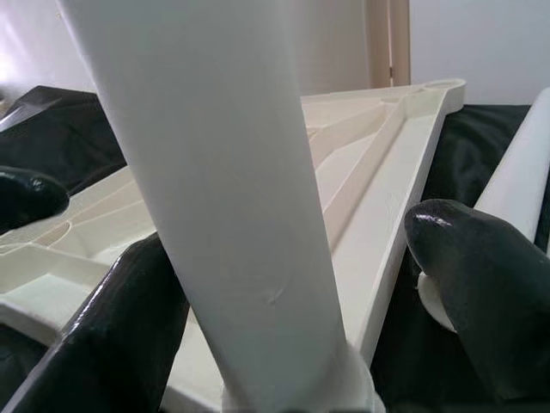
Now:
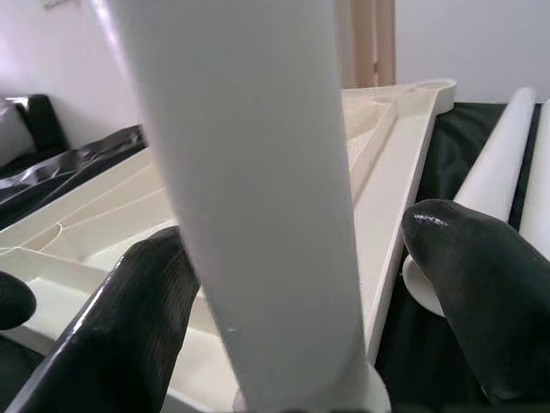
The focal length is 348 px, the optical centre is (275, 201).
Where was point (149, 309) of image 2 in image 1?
on the gripper
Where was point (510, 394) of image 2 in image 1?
on the gripper
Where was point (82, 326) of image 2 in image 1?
on the gripper
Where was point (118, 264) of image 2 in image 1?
on the gripper
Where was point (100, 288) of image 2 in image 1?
on the gripper
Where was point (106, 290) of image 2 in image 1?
on the gripper
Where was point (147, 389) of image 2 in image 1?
on the gripper
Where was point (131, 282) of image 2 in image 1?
on the gripper
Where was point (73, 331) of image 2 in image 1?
on the gripper
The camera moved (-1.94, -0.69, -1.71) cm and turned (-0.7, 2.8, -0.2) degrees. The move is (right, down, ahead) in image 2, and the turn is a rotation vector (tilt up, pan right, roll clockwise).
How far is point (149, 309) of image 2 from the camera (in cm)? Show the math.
Same point in image 1: it moves with the camera, so can't triangulate
Depth by eye: about 6.3 cm
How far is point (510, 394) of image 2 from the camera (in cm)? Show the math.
Same point in image 1: it moves with the camera, so can't triangulate
Depth by eye: about 6.2 cm
